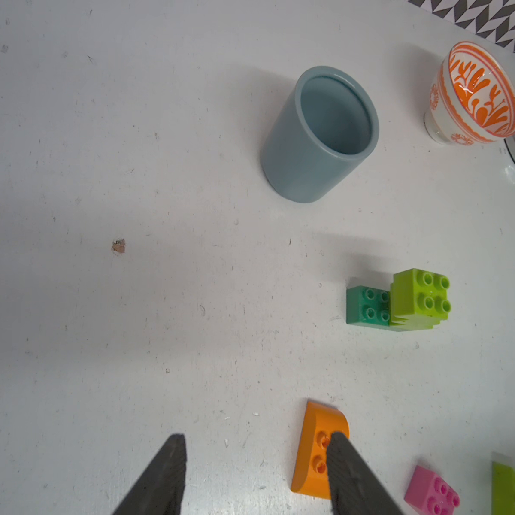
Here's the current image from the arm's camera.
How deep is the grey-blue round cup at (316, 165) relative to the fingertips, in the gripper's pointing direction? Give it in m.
0.175 meters
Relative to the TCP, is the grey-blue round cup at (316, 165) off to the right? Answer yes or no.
Yes
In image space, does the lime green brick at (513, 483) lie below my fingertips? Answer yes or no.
Yes
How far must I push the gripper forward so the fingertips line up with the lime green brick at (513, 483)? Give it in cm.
10.0 centimeters
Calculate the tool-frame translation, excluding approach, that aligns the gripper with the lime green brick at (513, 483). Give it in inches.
Right: 10.3 inches, down: 8.0 inches
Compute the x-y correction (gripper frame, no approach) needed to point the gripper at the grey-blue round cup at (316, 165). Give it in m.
Right: 0.058 meters, up: 0.060 meters
